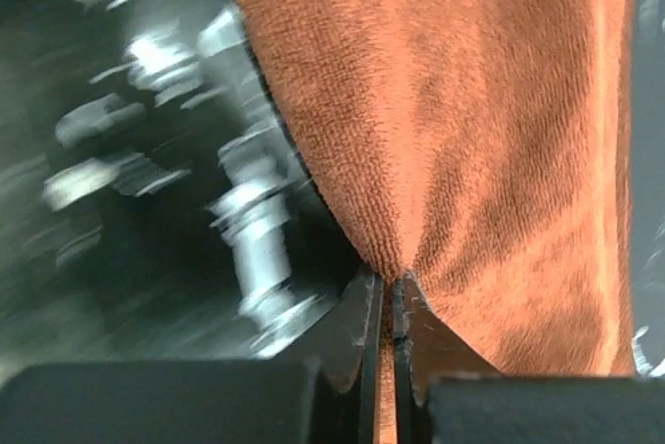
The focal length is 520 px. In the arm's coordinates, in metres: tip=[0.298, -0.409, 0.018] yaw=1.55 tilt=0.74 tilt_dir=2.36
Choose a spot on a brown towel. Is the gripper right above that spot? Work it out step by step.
Brown towel: at (439, 31)
Going straight down, the gripper lands at: (389, 283)
Error right in the image ≈ 0.018 m
Error up in the image ≈ 0.067 m
Image right, in the arm's axes = (cos(yaw), sin(yaw)) = (cos(1.55), sin(1.55)) = (0.021, 1.000)
Image up, in the arm's axes = (-sin(yaw), cos(yaw)) = (-1.000, 0.021)
Move = error right × image right + error up × image up = 0.018 × (0.021, 1.000) + 0.067 × (-1.000, 0.021) = (-0.067, 0.019) m
Goal = tip + move = (0.298, -0.409) + (-0.067, 0.019) = (0.231, -0.390) m
Distance to move = √((-0.067)² + 0.019²) = 0.070 m
Lined up (within 0.02 m)? 0.070 ≥ 0.02, so no
